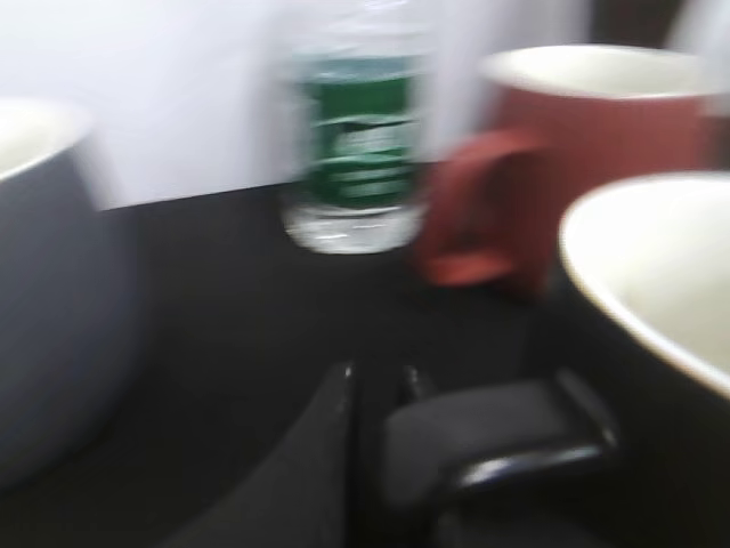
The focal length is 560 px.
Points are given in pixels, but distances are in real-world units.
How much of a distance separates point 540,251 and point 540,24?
166 millimetres

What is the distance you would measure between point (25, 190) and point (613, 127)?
16.6cm

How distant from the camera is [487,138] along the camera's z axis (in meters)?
0.188

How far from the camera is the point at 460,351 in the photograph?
193mm

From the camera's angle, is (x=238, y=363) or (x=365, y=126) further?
(x=365, y=126)

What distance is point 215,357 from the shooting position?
19.1cm

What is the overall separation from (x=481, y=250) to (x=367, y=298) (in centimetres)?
4.8

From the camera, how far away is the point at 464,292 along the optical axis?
0.222 m

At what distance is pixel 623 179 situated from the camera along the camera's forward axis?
184mm

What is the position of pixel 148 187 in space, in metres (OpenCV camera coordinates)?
(-0.110, -0.034, 0.286)

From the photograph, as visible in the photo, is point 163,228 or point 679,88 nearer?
point 679,88

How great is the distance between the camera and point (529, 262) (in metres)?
0.199

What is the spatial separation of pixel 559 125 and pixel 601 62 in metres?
0.073

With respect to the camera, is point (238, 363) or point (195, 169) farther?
point (195, 169)

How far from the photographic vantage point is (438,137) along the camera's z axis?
346 millimetres

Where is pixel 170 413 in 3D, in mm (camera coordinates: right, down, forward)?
(-59, 48, 170)

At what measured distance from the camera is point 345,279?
231mm

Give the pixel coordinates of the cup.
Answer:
(622, 446)
